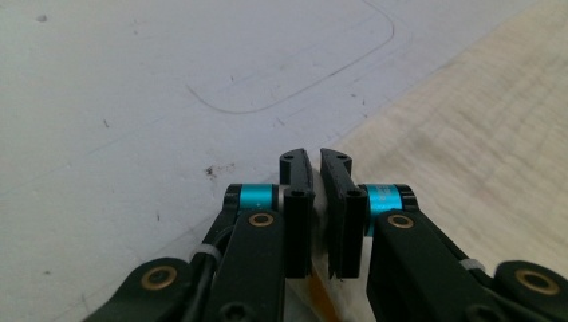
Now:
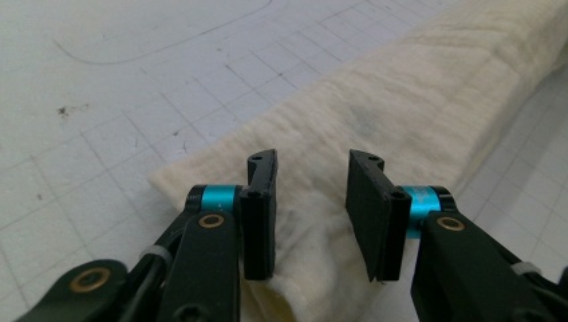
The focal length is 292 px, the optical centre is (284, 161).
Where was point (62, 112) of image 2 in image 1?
[209, 173]
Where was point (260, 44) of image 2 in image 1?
[395, 89]
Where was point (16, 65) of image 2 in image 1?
[157, 115]
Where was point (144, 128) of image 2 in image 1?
hidden
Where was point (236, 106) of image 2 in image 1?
[387, 169]
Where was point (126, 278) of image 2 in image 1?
on the gripper
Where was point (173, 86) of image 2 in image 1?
[315, 142]
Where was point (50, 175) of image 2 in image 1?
hidden
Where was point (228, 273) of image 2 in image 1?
on the gripper
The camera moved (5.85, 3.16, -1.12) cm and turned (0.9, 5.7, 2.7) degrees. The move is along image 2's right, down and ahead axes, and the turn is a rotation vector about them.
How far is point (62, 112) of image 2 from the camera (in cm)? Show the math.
Match in image 1: (209, 173)
Lens distortion: small
Corrected for the turn = (209, 173) rotated by (-0.9, -5.7, -2.7) degrees = (178, 182)
Shift in x = 178 - 62 = 116 px
Pixels from centre = 178 - 284 = -106 px
Depth = (focal length * move right - pixels from centre * move ahead) / shift = (292 * 5.85 - (-106) * (-1.12)) / 116 = (1708.2 - 118.72) / 116 = 1589.48 / 116 = 13.7 cm
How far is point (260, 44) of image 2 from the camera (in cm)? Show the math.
Match in image 1: (395, 89)
Lens distortion: small
Corrected for the turn = (395, 89) rotated by (-0.9, -5.7, -2.7) degrees = (359, 92)
Shift in x = 359 - 260 = 99 px
Pixels from centre = 359 - 284 = 75 px
Depth = (focal length * move right - pixels from centre * move ahead) / shift = (292 * 5.85 - 75 * (-1.12)) / 99 = (1708.2 - (-84)) / 99 = 1792.2 / 99 = 18.1 cm
